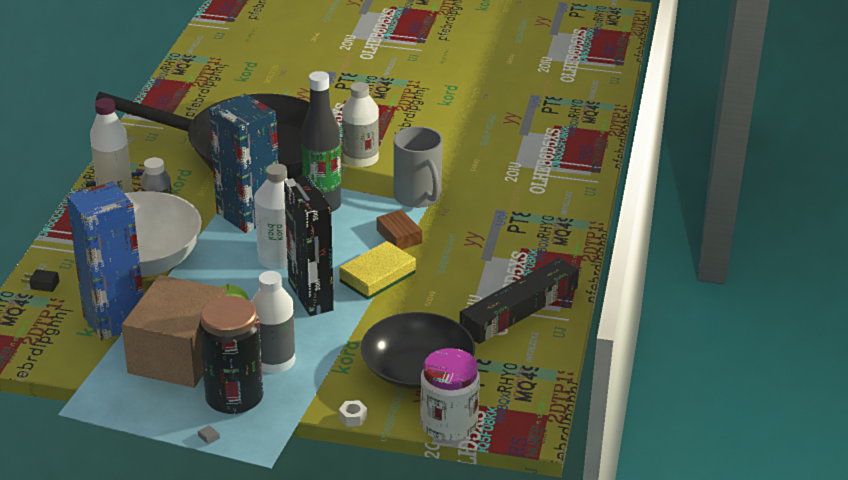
straight-line distance the sponge at pixel column 377, row 270 to the box at pixel column 519, row 299: 0.2 m
sensor-to-nut at pixel column 350, row 417 distance: 2.1 m
depth at the box at pixel column 519, row 299: 2.3 m
viewer distance to the point at column 393, row 353: 2.2 m
the nut at pixel column 350, row 417 → the point at column 250, row 313 length: 0.2 m
farther item, the point at column 358, row 4 vs the sponge at pixel column 377, row 270: the point at column 358, row 4
d(the point at column 358, row 4, the point at column 222, row 370): 1.2 m
camera range to the point at column 238, row 406: 2.1 m
